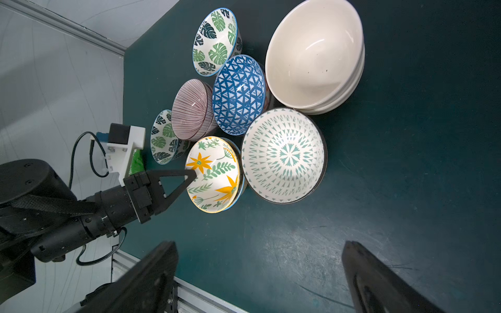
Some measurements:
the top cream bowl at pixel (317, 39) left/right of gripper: right
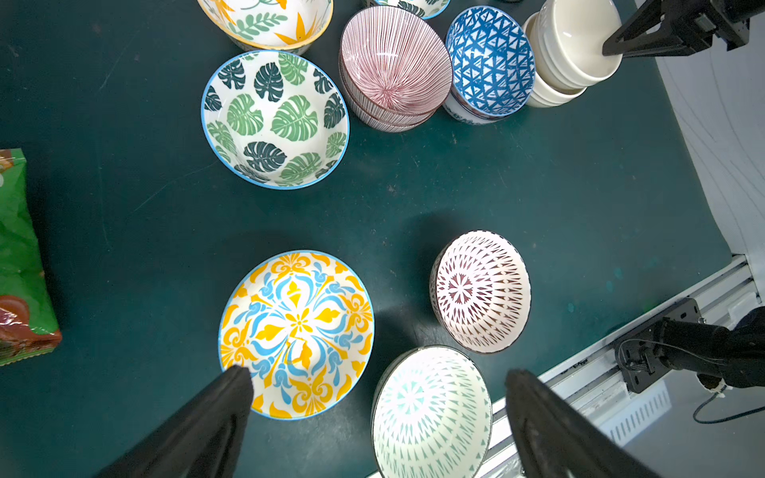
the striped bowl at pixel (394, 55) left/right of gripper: right
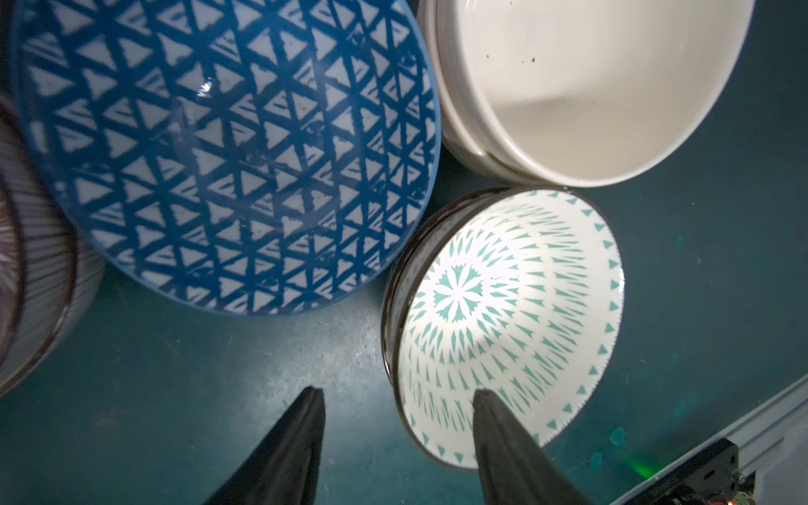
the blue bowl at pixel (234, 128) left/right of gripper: left
